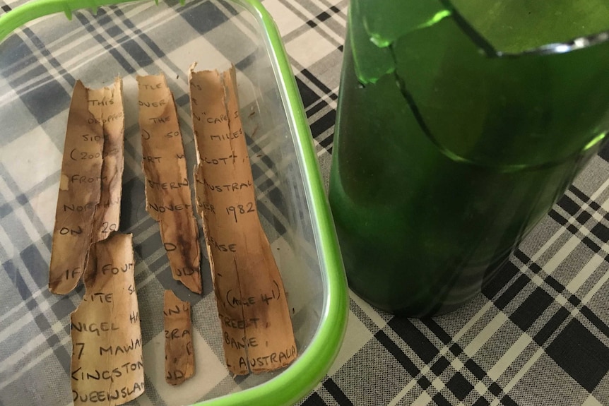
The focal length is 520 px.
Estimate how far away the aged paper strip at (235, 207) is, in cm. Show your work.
Edges: (208, 69), (264, 371)
True span ≈ 17.5 cm
Span in pixels = sqrt((264 - 208)^2 + (371 - 69)^2) = 307 px
Distance from the camera = focal length * true span / span in pixels = 520 * 17.5 / 307 = 29.6 cm
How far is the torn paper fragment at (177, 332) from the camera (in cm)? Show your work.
Edges: (171, 290), (173, 385)
True span ≈ 5.0 cm
Span in pixels = sqrt((173 - 171)^2 + (385 - 290)^2) = 95 px
Distance from the camera = focal length * true span / span in pixels = 520 * 5.0 / 95 = 27.4 cm
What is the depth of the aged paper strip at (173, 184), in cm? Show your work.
Edges: (148, 75), (184, 285)
True span ≈ 13.2 cm
Span in pixels = sqrt((184 - 148)^2 + (285 - 75)^2) = 213 px
Distance from the camera = focal length * true span / span in pixels = 520 * 13.2 / 213 = 32.2 cm
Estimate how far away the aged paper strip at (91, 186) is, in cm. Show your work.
Edges: (99, 88), (74, 288)
True span ≈ 12.5 cm
Span in pixels = sqrt((99 - 74)^2 + (288 - 88)^2) = 202 px
Distance from the camera = focal length * true span / span in pixels = 520 * 12.5 / 202 = 32.2 cm
